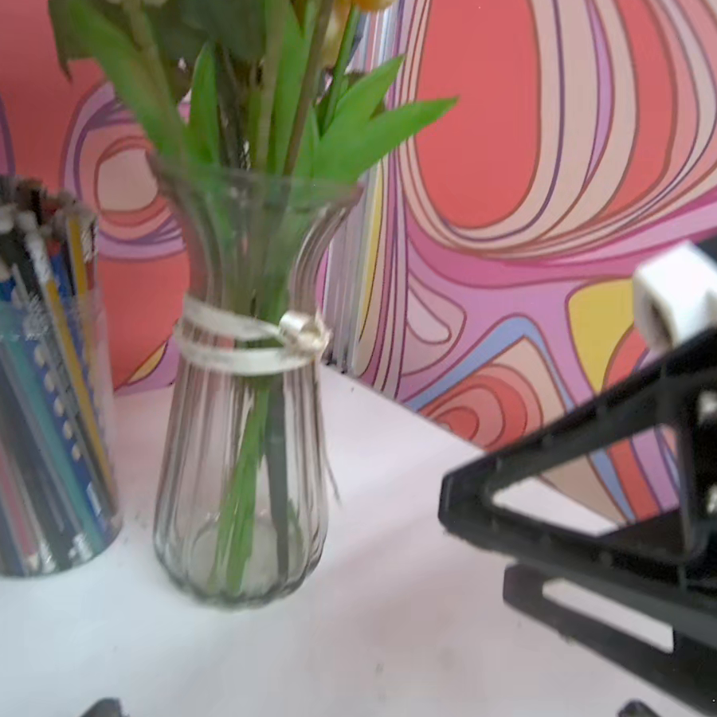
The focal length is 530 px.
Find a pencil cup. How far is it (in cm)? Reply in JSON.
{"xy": [17, 361], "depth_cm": 25.6}
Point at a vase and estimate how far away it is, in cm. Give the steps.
Position in the image: (240, 517)
Endpoints: (215, 604), (256, 173)
Size in pixels = √((256 − 215)² + (604 − 173)²) = 433 px
Real size ≈ 21.3 cm
Depth = focal length × real size ÷ size in pixels = 530 × 21.3 ÷ 433 = 26.1 cm
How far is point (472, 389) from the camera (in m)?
0.603
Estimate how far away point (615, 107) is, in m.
0.442
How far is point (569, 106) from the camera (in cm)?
46.9
